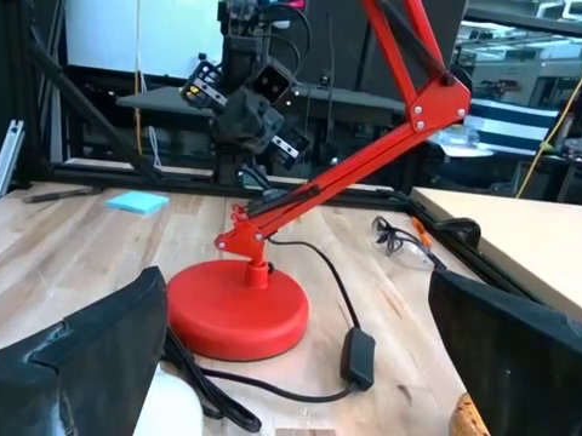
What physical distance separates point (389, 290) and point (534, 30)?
4.54m

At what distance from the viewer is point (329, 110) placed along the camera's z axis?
107.4 cm

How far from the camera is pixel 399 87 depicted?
34.8 centimetres

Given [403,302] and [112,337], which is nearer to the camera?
[112,337]

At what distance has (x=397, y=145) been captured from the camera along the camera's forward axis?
0.36m

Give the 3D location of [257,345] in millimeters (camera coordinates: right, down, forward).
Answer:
(-29, 110, 337)

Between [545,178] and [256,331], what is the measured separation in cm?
393.5

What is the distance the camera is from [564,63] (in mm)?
4005

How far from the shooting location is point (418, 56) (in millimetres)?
328

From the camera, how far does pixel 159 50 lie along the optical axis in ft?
9.57

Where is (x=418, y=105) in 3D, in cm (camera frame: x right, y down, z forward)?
(11.2, -9.8, 35.1)

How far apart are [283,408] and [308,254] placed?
284mm

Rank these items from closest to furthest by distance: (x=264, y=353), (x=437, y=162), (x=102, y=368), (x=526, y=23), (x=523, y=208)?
1. (x=102, y=368)
2. (x=264, y=353)
3. (x=523, y=208)
4. (x=437, y=162)
5. (x=526, y=23)

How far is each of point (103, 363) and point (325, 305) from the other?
15.37 inches

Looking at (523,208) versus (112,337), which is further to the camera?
(523,208)

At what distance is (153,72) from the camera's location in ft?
9.76

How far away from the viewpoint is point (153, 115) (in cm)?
112.8

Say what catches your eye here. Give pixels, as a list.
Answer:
- bulb (169, 407)
